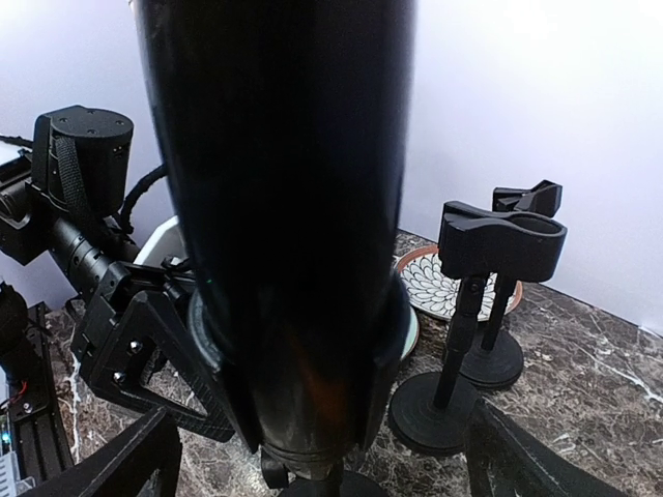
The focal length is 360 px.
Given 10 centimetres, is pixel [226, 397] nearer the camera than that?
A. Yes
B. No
A
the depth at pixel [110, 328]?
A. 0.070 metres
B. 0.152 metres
B
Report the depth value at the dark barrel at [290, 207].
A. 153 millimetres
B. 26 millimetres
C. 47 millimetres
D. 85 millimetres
C
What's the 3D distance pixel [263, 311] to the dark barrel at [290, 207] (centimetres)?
1.9 centimetres
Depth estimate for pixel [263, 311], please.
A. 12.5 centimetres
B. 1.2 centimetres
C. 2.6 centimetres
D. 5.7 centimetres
D
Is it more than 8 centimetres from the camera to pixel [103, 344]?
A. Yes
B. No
A
